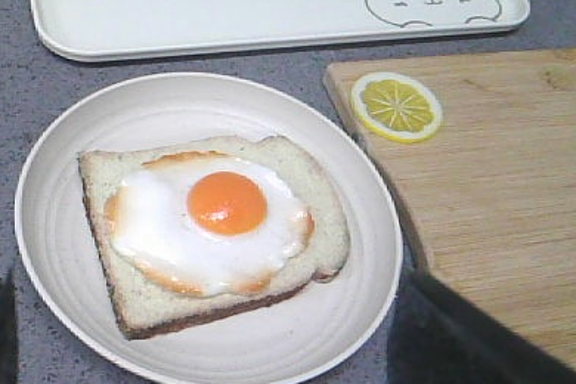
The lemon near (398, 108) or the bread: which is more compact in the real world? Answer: The lemon.
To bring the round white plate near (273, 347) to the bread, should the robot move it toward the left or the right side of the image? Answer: Left.
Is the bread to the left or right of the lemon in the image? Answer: Left.
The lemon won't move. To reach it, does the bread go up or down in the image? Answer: Up.
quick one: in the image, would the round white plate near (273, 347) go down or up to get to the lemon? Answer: Up.
